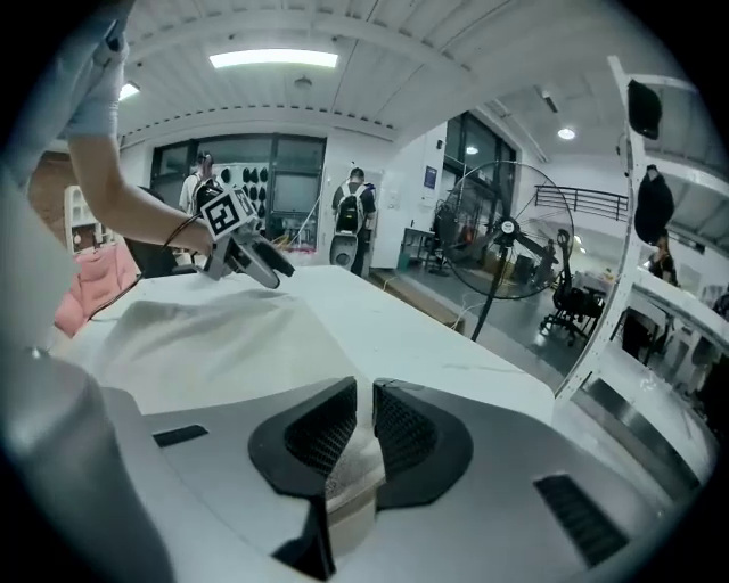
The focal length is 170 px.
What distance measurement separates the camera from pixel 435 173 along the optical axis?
306.7 cm

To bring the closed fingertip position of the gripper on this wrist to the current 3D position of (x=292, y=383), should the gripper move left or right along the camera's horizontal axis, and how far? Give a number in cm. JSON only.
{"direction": "left", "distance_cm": 6.9}

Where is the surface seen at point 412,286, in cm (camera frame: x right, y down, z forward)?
(68.7, -13.3, 244.3)

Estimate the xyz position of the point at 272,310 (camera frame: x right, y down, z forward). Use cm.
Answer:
(-16.7, 2.7, 28.8)

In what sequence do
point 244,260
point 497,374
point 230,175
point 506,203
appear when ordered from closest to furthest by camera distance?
1. point 497,374
2. point 244,260
3. point 506,203
4. point 230,175

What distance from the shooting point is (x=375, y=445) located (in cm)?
11.2

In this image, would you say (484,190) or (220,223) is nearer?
(220,223)

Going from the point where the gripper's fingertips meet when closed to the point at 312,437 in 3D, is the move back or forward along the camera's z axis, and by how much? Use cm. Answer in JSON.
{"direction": "back", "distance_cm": 3.9}

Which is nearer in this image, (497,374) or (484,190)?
(497,374)

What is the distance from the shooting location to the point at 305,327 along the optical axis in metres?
0.257

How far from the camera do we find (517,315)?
1656 mm

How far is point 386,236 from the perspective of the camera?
283.7 cm

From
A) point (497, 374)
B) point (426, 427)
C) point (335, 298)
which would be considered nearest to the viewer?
point (426, 427)

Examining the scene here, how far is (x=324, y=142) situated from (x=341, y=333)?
150.02 inches

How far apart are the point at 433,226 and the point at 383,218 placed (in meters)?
1.451

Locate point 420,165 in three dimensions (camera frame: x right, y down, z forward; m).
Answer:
(1.121, -2.633, 2.914)

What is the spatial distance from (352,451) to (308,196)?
3.565 metres

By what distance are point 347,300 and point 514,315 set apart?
2.193m

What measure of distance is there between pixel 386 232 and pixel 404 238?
21.04 inches

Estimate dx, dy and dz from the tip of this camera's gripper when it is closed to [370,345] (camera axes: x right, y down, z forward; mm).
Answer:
(15, 18, 133)

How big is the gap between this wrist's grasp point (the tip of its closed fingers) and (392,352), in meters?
0.133

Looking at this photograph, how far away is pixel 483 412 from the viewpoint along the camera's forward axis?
5.8 cm

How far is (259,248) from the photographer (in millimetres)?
306

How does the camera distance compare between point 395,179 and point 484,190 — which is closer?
point 484,190

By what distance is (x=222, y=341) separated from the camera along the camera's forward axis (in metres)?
0.190

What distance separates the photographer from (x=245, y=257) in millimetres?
259

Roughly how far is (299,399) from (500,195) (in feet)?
3.847
